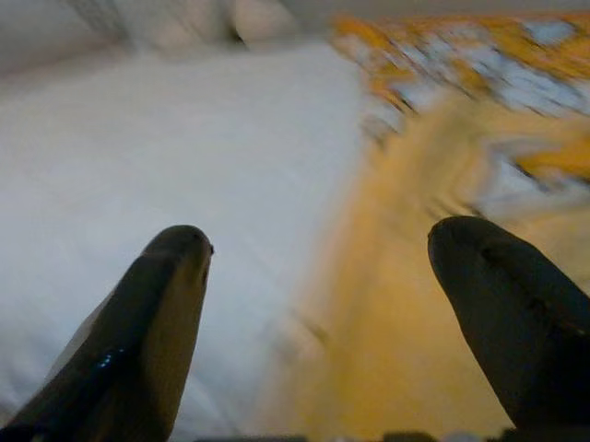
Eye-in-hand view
The estimated depth of the spot at (x=532, y=294) from the camera is 0.064m.
In this photo, of the spot at (x=32, y=336) and the spot at (x=335, y=302), the one closer to the camera is the spot at (x=335, y=302).
The real-world distance between the spot at (x=310, y=367) and the spot at (x=32, y=336) is approximately 0.226m.
Seen from the camera, the spot at (x=271, y=303) lies at a depth of 0.281m.
The depth of the spot at (x=115, y=239) is 0.353m.
From the lens, the spot at (x=310, y=367) is about 0.212m away.
